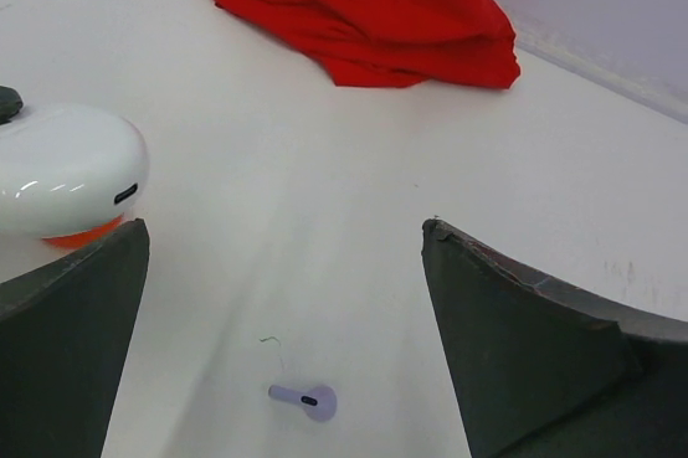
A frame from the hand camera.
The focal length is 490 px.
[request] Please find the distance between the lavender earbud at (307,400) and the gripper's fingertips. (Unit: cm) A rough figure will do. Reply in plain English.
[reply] Looks like 12cm.
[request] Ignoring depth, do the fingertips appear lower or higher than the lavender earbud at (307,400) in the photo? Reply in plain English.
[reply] The fingertips are higher in the photo.
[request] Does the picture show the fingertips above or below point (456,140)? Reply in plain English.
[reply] The fingertips appear below point (456,140) in the picture.
